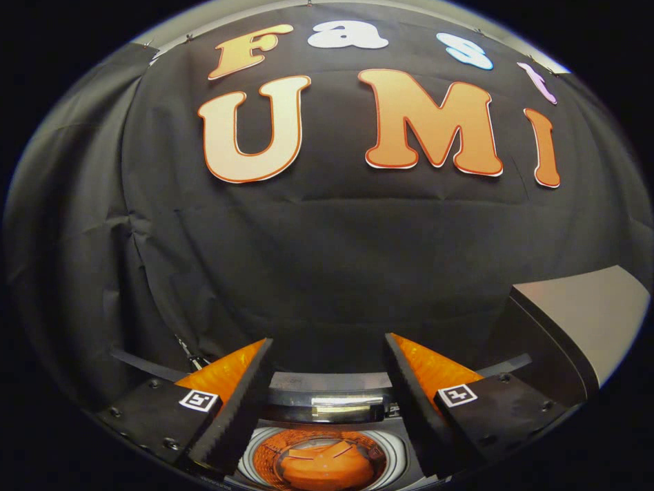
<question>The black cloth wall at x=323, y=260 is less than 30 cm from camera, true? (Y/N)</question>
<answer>N</answer>
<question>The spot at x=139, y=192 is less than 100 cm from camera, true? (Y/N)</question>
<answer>Y</answer>
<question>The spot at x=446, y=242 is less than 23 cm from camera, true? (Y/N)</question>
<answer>N</answer>
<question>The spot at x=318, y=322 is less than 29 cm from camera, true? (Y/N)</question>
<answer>N</answer>
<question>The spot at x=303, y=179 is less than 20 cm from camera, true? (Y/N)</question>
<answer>N</answer>
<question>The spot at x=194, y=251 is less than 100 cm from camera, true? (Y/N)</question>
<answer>Y</answer>
